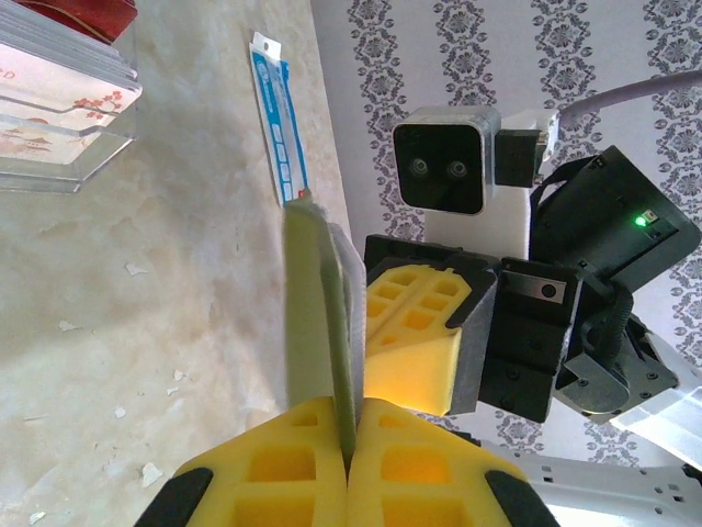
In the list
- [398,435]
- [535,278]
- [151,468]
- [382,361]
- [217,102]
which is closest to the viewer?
[398,435]

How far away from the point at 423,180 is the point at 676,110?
0.596 meters

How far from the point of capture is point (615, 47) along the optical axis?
59.0 centimetres

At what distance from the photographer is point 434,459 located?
0.070m

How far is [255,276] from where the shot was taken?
0.376m

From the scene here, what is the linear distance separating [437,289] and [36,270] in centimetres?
17.8

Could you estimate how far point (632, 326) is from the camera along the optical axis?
29.8cm

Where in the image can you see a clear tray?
(66, 110)

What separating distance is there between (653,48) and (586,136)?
5.24 inches

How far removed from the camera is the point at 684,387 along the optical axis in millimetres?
278

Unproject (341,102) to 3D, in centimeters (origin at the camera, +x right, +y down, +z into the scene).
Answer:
(-0.3, -27.2, 71.3)

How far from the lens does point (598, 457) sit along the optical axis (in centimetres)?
68.9

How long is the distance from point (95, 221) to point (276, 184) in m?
0.224

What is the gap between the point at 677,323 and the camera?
0.619 metres

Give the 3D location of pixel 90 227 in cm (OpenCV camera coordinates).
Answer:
(-13.3, -2.1, 22.4)

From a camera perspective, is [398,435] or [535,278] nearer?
[398,435]

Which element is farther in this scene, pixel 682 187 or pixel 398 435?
pixel 682 187

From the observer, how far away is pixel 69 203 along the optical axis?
0.702 ft
